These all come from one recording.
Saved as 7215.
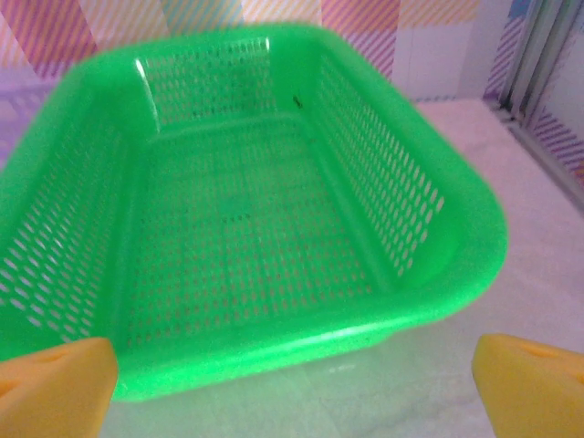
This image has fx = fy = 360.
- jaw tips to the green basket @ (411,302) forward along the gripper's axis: 4cm
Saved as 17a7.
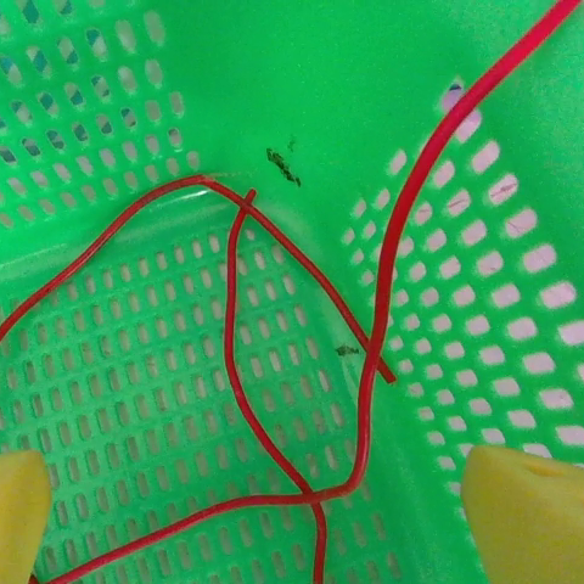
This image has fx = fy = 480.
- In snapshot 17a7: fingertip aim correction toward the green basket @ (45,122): 6cm left / 6cm up
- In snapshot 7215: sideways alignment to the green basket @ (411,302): 5cm right
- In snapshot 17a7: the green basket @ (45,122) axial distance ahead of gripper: 7cm
